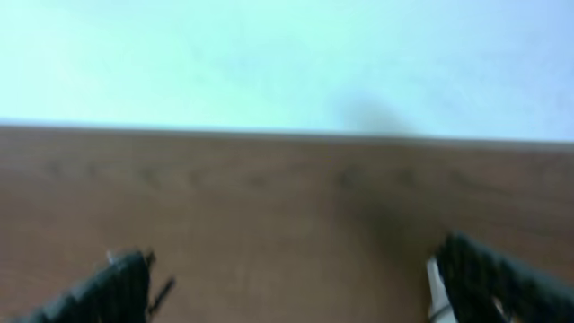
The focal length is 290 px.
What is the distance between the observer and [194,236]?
420mm

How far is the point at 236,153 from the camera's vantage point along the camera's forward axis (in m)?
0.511

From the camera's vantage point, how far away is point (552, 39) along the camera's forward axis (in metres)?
0.340

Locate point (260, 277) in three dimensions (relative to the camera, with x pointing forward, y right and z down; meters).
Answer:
(0.375, -0.035, 0.150)

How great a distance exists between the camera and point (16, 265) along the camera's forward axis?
41.8 centimetres

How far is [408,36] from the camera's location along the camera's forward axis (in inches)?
14.15

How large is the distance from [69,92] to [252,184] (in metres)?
0.383

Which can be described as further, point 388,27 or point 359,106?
point 359,106

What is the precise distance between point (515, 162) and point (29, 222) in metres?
0.772

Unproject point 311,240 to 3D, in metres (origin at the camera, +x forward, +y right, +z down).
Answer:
(0.401, 0.033, 0.108)

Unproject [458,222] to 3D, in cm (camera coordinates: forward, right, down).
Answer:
(39.6, 23.3, 8.4)

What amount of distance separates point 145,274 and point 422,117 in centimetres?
45.8

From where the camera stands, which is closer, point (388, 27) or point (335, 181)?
point (388, 27)

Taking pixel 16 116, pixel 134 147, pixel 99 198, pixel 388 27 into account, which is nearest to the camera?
pixel 388 27

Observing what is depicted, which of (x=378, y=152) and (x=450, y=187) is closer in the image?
(x=450, y=187)

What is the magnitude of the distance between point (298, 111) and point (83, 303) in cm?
43.8

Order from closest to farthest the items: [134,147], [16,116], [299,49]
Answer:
[299,49] < [134,147] < [16,116]

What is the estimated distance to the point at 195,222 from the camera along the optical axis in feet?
1.427

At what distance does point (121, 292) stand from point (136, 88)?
1.609 feet

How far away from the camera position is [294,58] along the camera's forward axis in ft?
1.333

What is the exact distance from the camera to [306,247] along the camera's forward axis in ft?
1.297

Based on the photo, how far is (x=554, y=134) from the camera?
445 millimetres

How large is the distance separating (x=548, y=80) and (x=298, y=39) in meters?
0.329
